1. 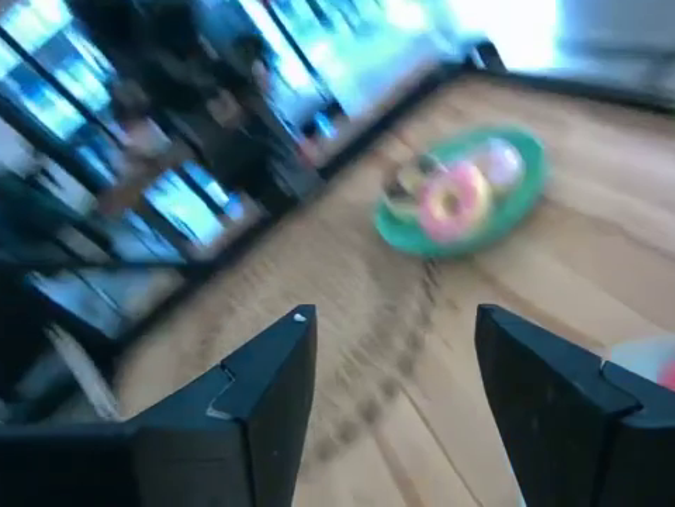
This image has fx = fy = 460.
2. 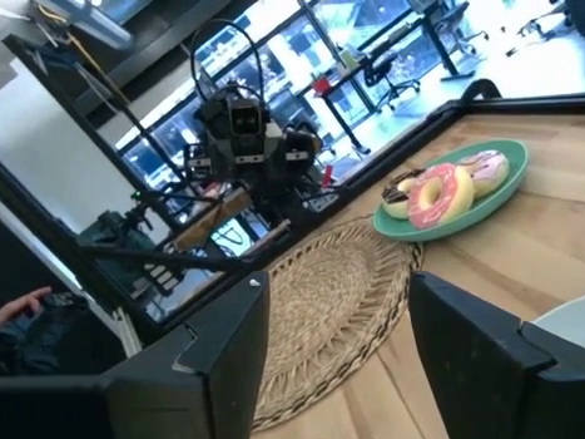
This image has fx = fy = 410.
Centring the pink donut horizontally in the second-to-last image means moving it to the left.
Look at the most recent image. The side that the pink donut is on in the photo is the right.
